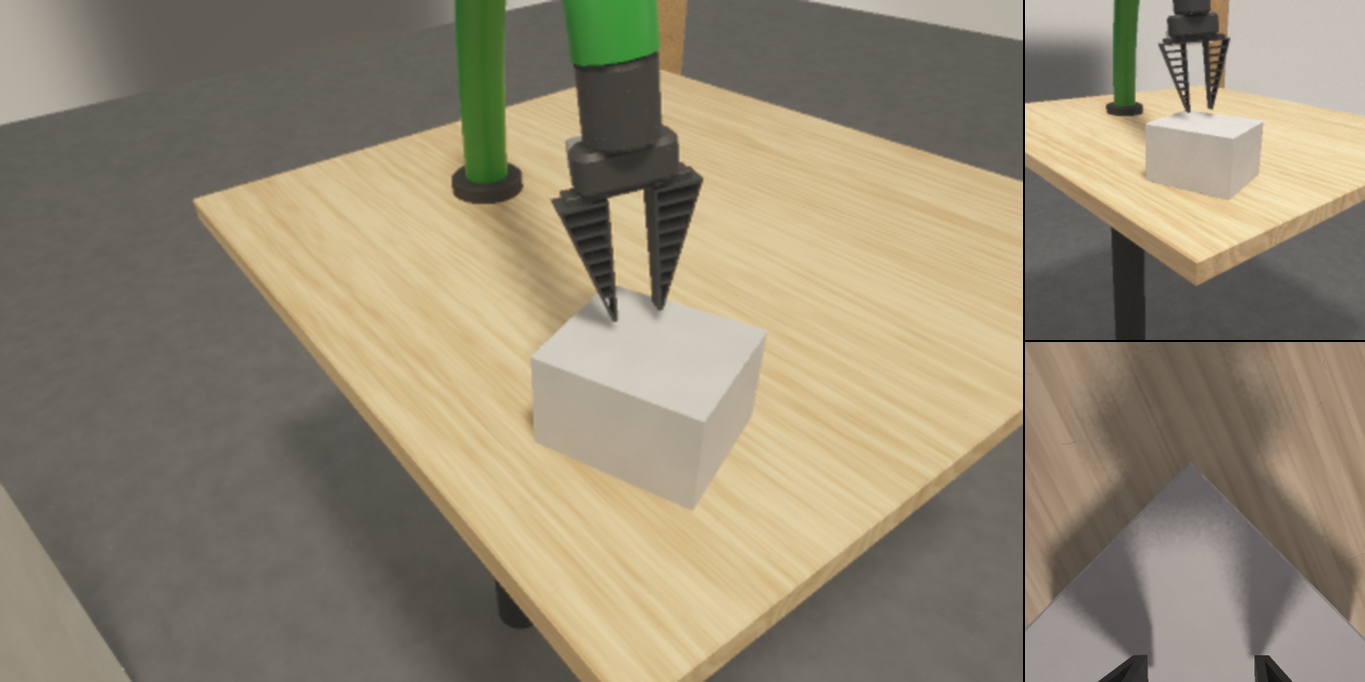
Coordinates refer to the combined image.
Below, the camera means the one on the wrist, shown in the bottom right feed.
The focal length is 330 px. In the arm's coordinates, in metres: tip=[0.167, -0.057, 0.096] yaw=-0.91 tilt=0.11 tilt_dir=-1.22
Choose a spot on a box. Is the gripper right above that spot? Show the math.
Box: pixel (1193, 636)
Where the gripper would land: (1201, 656)
Error right in the picture ≈ -0.003 m
Error up in the picture ≈ 0.006 m
Picture right, in the arm's axes = (cos(yaw), sin(yaw)) = (cos(-0.91), sin(-0.91)) = (0.614, -0.790)
Picture up, in the arm's axes = (-sin(yaw), cos(yaw)) = (0.790, 0.614)
Move = error right × picture right + error up × picture up = -0.003 × (0.614, -0.790) + 0.006 × (0.790, 0.614) = (0.003, 0.006) m
New position = tip + move = (0.167, -0.057) + (0.003, 0.006) = (0.170, -0.051) m
Distance to move = √(0.003² + 0.006²) = 0.007 m
Lined up (within 0.02 m)? 0.007 < 0.02, so yes
